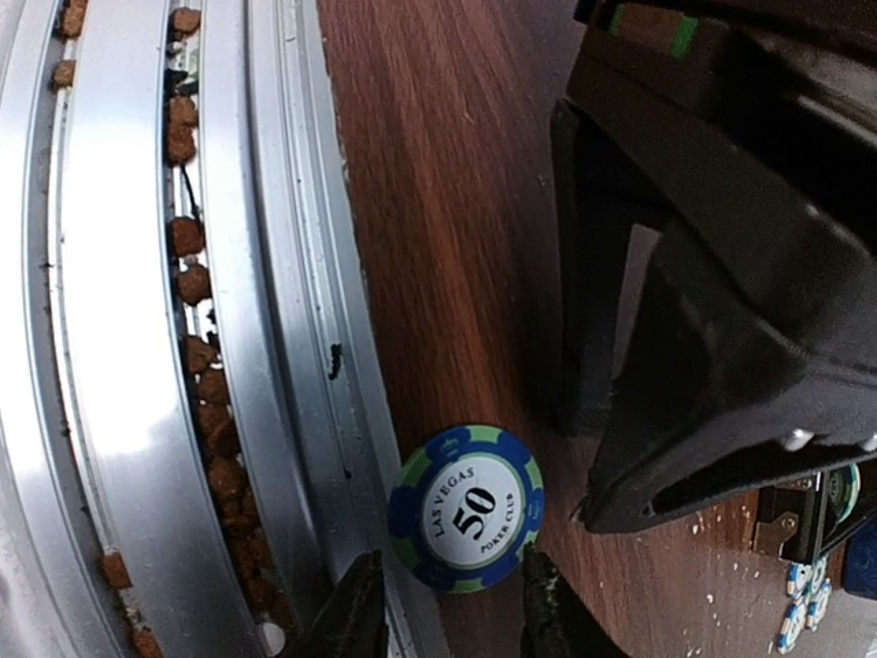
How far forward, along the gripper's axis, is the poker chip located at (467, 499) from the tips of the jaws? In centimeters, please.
1.2 centimeters
